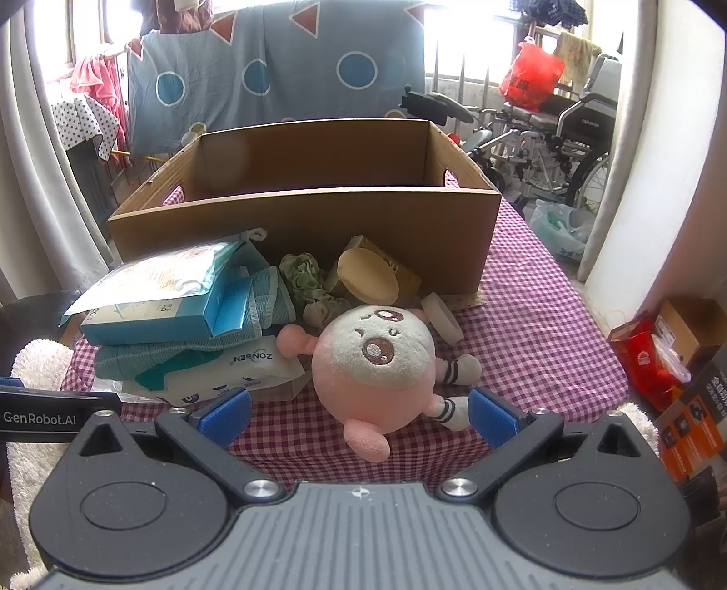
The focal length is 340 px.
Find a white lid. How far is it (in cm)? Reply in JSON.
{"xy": [441, 313], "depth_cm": 27.4}
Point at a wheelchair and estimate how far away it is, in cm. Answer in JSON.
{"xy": [559, 136], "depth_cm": 94.3}
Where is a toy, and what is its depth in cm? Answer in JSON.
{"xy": [373, 363], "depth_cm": 19.6}
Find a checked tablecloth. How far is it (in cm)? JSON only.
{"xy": [536, 327], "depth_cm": 30.6}
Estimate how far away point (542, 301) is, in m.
0.333
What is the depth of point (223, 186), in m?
0.496
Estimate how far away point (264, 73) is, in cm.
139.3
